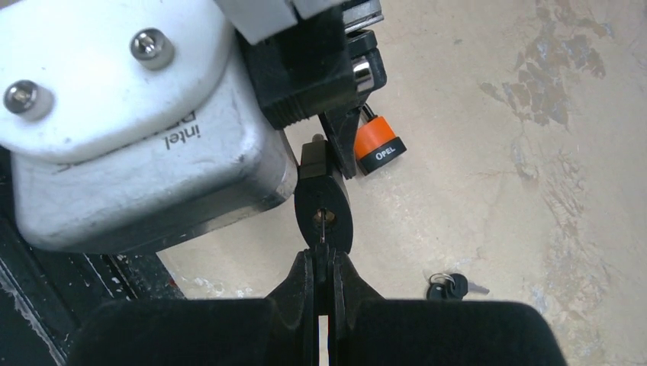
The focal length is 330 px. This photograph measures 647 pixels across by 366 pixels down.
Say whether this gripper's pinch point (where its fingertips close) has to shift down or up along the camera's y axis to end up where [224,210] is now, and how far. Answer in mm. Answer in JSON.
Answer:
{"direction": "up", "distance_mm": 22}

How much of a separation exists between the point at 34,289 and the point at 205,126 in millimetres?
315

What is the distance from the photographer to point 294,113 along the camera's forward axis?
0.056 meters

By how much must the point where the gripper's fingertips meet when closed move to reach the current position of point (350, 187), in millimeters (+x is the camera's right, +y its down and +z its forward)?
(22, -26, 174)

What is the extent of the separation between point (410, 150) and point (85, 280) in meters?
0.313

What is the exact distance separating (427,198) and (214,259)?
213mm

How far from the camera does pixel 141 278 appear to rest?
0.965 feet

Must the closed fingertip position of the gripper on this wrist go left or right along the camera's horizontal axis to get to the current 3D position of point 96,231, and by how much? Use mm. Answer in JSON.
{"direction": "left", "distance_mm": 34}

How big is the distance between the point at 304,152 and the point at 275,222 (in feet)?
0.417

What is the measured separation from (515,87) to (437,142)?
119 mm

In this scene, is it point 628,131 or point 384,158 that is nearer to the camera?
point 384,158

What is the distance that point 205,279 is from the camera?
0.953ft

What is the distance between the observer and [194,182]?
0.049m

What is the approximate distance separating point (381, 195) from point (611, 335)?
0.307 metres

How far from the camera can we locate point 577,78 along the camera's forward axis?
0.386 meters

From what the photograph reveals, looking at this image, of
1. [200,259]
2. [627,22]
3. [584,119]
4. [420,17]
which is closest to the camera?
[200,259]

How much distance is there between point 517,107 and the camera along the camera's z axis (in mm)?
367

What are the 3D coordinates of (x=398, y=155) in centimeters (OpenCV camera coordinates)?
(6.4, -2.9, 30.9)

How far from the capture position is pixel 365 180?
12.82 inches

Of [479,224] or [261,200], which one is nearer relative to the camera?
[261,200]

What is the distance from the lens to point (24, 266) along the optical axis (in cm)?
26.0

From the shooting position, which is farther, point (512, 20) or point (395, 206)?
point (512, 20)

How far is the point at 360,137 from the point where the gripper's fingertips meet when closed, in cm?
17.8

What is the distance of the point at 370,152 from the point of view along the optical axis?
305 millimetres

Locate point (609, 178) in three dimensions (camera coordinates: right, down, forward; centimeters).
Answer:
(32.8, -1.1, 38.3)

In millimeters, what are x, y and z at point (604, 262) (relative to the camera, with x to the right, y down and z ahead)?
(311, 85, 371)

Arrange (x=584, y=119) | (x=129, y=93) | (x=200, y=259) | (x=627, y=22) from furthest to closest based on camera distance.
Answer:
(x=627, y=22)
(x=584, y=119)
(x=200, y=259)
(x=129, y=93)
